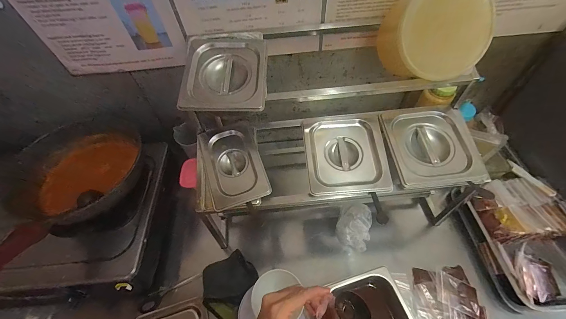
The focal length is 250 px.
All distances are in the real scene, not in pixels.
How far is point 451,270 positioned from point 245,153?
0.558 m

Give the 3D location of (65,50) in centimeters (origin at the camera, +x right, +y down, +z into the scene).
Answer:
(-46.5, -23.2, 52.7)

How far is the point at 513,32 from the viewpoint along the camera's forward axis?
607mm

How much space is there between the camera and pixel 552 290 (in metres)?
0.532

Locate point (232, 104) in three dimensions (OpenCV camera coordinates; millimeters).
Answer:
(-94, -101, 457)

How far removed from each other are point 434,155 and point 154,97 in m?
0.697

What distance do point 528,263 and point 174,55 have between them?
36.19 inches

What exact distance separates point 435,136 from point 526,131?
41.9 cm

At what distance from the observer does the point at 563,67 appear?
617 millimetres

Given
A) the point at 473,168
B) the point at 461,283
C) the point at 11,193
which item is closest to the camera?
the point at 473,168

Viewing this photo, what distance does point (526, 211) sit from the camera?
626 mm

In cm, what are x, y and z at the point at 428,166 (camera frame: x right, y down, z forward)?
(28.9, 1.4, 49.0)

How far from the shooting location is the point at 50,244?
0.499 metres

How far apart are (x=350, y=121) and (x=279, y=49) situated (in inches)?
9.76

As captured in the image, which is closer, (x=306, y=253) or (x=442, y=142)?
(x=442, y=142)

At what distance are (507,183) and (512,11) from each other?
425mm

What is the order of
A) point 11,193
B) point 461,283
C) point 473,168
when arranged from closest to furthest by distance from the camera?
point 473,168 < point 461,283 < point 11,193

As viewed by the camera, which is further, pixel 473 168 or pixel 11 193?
pixel 11 193

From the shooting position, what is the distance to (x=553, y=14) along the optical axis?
586 millimetres

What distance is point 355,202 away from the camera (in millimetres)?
650

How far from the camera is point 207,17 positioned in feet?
1.669

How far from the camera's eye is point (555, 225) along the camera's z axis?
60.5 centimetres
